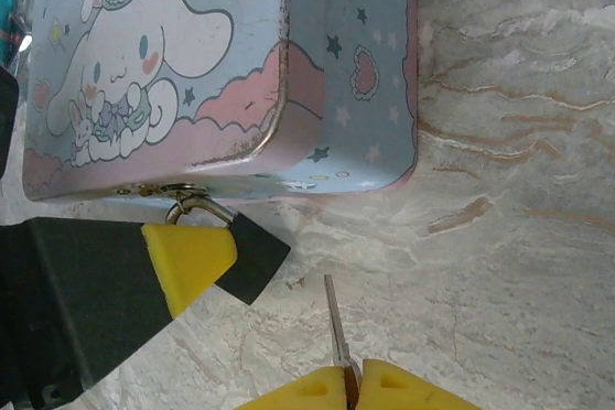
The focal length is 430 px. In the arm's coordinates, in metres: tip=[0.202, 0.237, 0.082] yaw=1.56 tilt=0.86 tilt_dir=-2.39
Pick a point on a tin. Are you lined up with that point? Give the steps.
Tin: pixel (355, 126)
Where the gripper would land if lowered vertically: (472, 349)
Gap right in the picture ≈ -0.012 m
Gap up in the picture ≈ 0.068 m
Picture right, in the arm's axes = (cos(yaw), sin(yaw)) = (cos(1.56), sin(1.56)) = (0.011, 1.000)
Picture up, in the arm's axes = (-sin(yaw), cos(yaw)) = (-1.000, 0.011)
Move = gap right × picture right + gap up × picture up = -0.012 × (0.011, 1.000) + 0.068 × (-1.000, 0.011) = (-0.068, -0.011) m
New position = tip + move = (0.202, 0.237) + (-0.068, -0.011) = (0.134, 0.226) m
Length of the move = √((-0.068)² + (-0.011)²) = 0.069 m
Lined up (within 0.02 m)? 0.069 ≥ 0.02, so no
